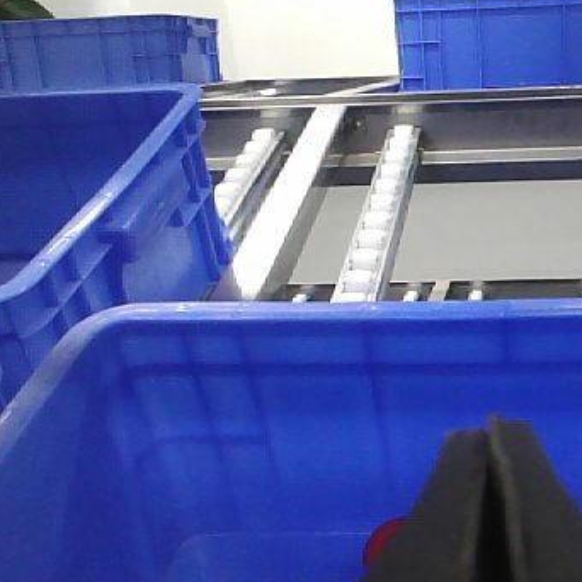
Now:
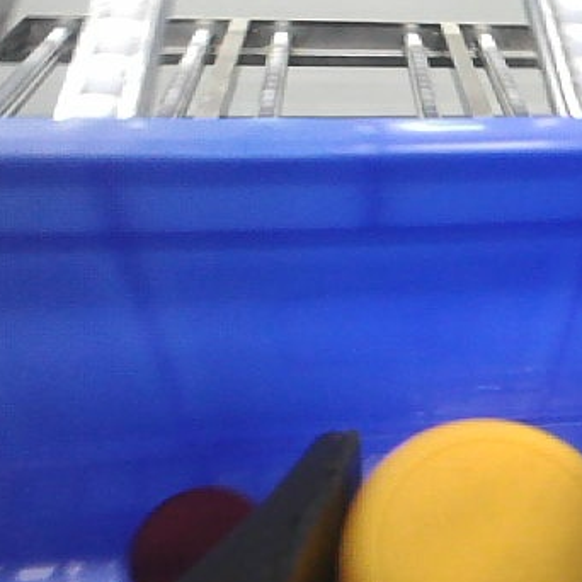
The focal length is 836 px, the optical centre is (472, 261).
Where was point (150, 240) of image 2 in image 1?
[384, 368]
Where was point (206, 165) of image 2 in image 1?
[417, 323]
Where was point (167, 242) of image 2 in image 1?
[393, 370]
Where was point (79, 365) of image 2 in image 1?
[336, 454]
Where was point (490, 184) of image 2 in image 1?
[573, 335]
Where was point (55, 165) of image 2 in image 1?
[343, 323]
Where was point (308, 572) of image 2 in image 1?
on the gripper
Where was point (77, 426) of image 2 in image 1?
[328, 503]
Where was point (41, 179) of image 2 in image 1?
[336, 331]
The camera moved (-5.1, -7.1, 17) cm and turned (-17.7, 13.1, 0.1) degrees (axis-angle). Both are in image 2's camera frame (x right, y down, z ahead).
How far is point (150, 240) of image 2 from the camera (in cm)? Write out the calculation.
In image 1: (384, 368)
Lens distortion: small
Without the rotation = (384, 368) rotated by (17.7, -13.1, -0.1) degrees = (179, 105)
Disparity in y = 105 - 240 = -135 px
Pixels from centre = 105 - 261 = -156 px
Depth = (focal length * move down - pixels from centre * move ahead) / disparity = (836 * (-7.1) - (-156) * 17) / (-135) = (-5935.6 - (-2652)) / (-135) = -3283.6 / (-135) = 24.3 cm
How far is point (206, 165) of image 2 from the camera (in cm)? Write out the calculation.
In image 1: (417, 323)
Lens distortion: small
Without the rotation = (417, 323) rotated by (17.7, -13.1, -0.1) degrees = (213, 57)
Disparity in y = 57 - 165 = -108 px
Pixels from centre = 57 - 261 = -204 px
Depth = (focal length * move down - pixels from centre * move ahead) / disparity = (836 * (-7.1) - (-204) * 17) / (-108) = (-5935.6 - (-3468)) / (-108) = -2467.6 / (-108) = 22.8 cm
